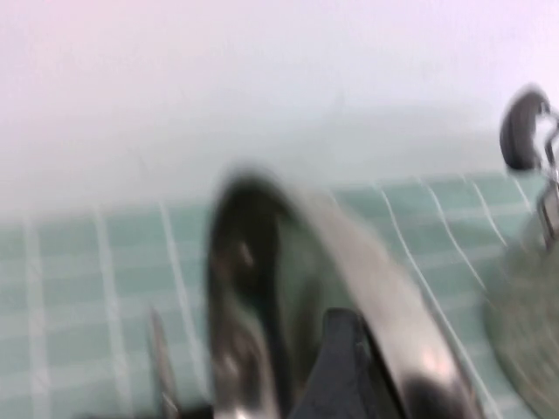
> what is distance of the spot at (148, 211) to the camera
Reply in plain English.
I'd say 47.3 centimeters.
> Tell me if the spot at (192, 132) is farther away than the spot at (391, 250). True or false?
False.
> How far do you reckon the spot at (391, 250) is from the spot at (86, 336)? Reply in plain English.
Somewhere around 27.5 centimeters.
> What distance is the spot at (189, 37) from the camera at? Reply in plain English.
Close to 35.8 centimeters.
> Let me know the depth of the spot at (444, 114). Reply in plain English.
Maybe 48.7 centimeters.
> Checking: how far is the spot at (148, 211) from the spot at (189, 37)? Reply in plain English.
Looks like 17.4 centimeters.
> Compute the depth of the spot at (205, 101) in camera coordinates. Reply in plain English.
That's 40.4 centimeters.
